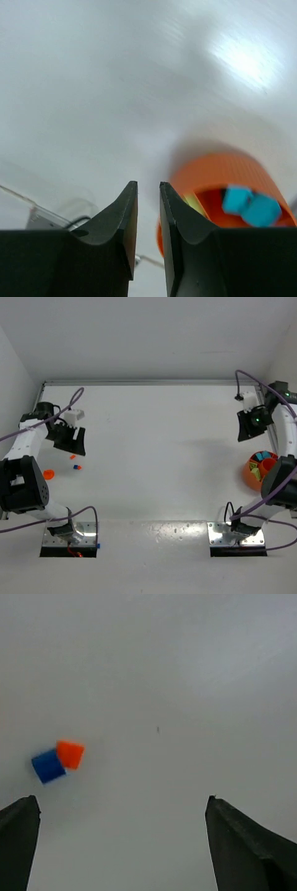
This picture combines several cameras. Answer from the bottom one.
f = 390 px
How far away from the viewer does the orange brick at pixel (70,754) sit? Measure in centimeters. Roughly is fine. Answer in a sentence. Answer: As far as I can tell, the orange brick at pixel (70,754) is 24 cm from the camera.
Estimate the camera's range to the blue brick at pixel (47,767). Measure in centimeters. Roughly is fine. Answer in a sentence. Answer: From where the picture was taken, the blue brick at pixel (47,767) is about 24 cm away.
